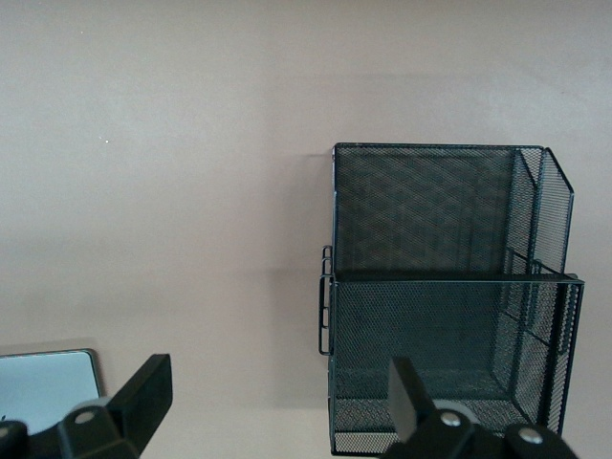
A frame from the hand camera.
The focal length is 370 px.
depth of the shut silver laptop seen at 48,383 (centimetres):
54.3
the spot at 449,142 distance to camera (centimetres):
48.2
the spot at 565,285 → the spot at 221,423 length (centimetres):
49.8
